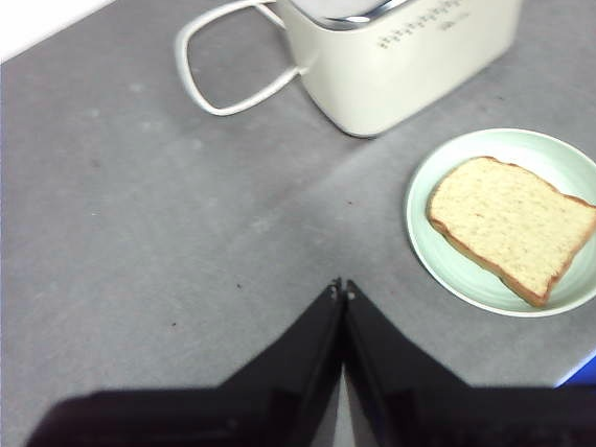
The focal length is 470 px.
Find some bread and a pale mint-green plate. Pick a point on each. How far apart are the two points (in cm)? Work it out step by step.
Bread: pixel (498, 212), depth ~ 47.6 cm
Pale mint-green plate: pixel (545, 155), depth ~ 49.9 cm
Offset in the image plane ~ 8.2 cm
Depth offset = 49.9 - 47.6 = 2.3 cm
Straight-line distance = sqrt(offset in the image plane**2 + depth offset**2) = sqrt(8.2**2 + 2.3**2) = 8.5 cm
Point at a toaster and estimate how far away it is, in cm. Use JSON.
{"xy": [391, 26], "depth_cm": 41.1}
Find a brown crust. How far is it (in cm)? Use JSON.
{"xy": [526, 293], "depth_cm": 43.0}
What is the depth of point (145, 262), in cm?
52.4
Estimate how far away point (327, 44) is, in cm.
42.2
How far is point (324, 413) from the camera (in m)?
0.099
